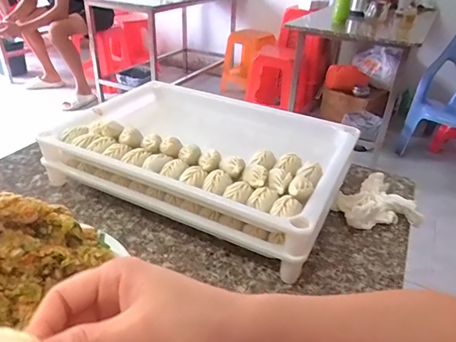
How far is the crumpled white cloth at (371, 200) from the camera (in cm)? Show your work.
Edges: (331, 205), (416, 205)
Actual size ≈ 11.4 cm
Size in pixels = 416 − 331 = 85 px
Focal length ≈ 370 px
Distance = focal length × actual size / size in pixels = 370 × 11.4 / 85 = 49.6 cm
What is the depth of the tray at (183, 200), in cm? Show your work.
Edges: (48, 125), (317, 239)
Actual size ≈ 41.9 cm
Size in pixels = √((317 − 48)² + (239 − 125)²) = 292 px
Distance = focal length × actual size / size in pixels = 370 × 41.9 / 292 = 53.1 cm
